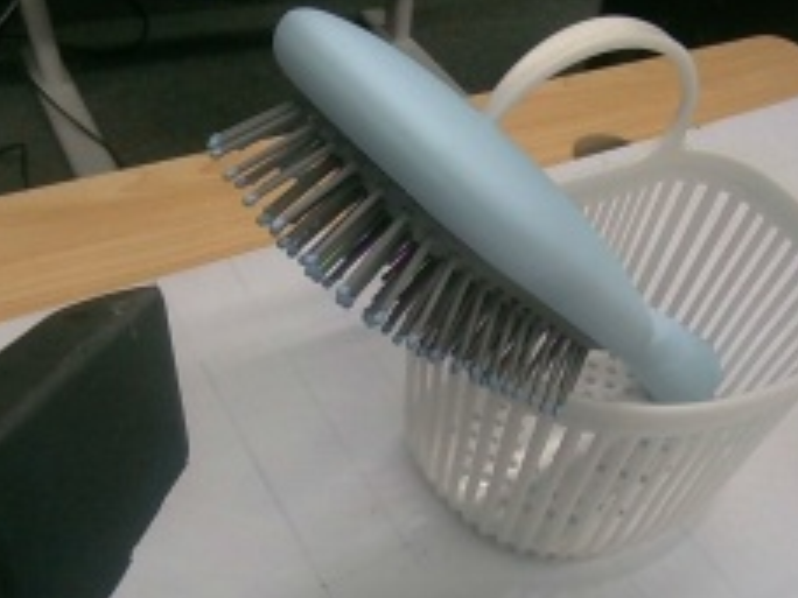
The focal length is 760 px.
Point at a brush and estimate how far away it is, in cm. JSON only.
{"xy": [414, 211], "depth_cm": 12.5}
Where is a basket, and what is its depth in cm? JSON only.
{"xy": [575, 484], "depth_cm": 21.1}
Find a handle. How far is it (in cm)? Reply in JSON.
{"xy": [607, 33], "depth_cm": 20.1}
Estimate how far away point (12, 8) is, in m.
1.477
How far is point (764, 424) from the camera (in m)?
0.215
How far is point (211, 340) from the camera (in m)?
0.293
